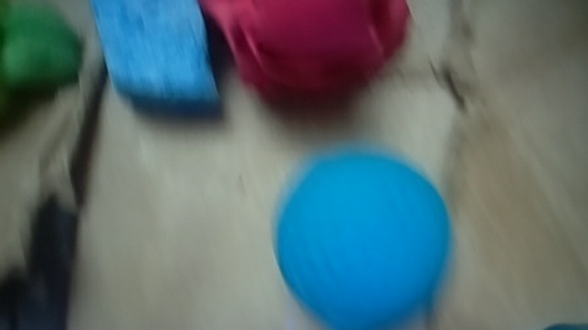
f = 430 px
Query: Find the blue ball and give the pixel.
Result: (363, 239)
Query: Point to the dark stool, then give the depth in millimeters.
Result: I can't answer that: there isn't a dark stool in the photo.
